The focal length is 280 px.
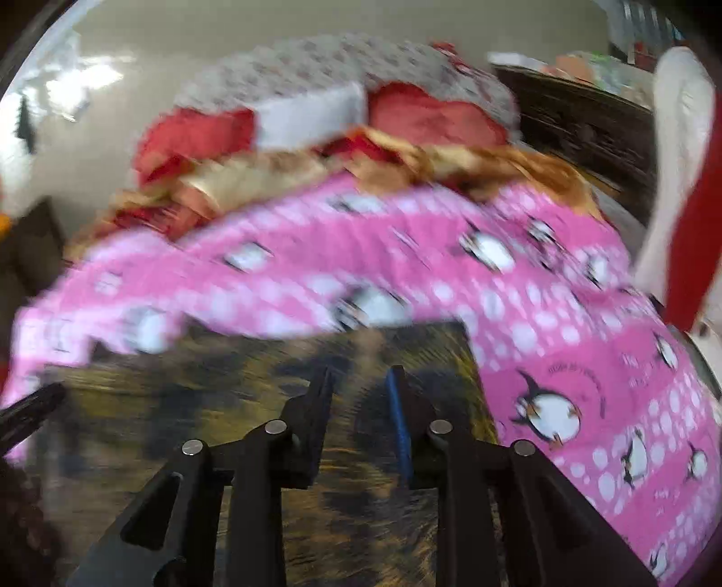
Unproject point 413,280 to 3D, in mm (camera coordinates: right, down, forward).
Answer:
(36, -15, 190)

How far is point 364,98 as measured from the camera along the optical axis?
23.55 inches

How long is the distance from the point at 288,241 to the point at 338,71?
709 mm

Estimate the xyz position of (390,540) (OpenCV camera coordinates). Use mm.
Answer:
(13, 112, 95)

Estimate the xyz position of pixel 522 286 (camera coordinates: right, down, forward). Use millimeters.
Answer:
(119, -12, 182)

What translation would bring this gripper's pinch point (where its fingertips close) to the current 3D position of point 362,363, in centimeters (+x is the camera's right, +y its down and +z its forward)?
(-0.1, -0.6, 1.1)

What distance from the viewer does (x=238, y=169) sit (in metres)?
0.267

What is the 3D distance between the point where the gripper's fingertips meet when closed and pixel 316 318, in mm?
51

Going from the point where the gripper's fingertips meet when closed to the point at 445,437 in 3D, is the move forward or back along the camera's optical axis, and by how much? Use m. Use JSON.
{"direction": "back", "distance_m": 0.058}

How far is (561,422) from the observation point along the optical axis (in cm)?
12.7

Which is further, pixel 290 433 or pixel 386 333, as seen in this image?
pixel 386 333

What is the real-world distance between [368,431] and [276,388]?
0.054 meters

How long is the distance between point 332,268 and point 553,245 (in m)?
0.298

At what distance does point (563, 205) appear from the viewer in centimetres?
29.5

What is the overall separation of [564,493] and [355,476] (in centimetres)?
9.7

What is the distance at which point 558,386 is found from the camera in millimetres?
139

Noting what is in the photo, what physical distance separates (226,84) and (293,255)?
30.64 inches

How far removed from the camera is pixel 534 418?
0.138 meters

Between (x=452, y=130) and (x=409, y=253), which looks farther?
(x=452, y=130)

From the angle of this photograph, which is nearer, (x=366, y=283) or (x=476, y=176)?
(x=366, y=283)

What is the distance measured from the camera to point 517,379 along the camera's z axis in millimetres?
156

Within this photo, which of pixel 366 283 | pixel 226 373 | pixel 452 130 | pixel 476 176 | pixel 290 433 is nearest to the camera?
pixel 290 433

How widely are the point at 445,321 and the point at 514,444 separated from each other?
0.091 m

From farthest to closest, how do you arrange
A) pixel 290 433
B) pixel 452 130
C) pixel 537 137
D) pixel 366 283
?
pixel 537 137
pixel 452 130
pixel 366 283
pixel 290 433

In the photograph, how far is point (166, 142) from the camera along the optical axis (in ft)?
1.699

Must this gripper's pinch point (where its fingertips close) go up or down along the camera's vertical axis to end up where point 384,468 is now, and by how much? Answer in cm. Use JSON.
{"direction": "down", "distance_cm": 4.3}

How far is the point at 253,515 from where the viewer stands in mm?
44
